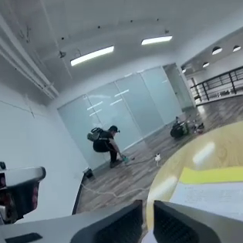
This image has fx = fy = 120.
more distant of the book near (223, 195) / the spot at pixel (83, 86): spot at pixel (83, 86)
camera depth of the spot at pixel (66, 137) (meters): 3.7
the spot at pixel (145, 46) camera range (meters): 4.4
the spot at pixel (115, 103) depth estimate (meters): 4.2
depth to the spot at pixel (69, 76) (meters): 4.0
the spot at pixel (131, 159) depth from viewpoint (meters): 2.8
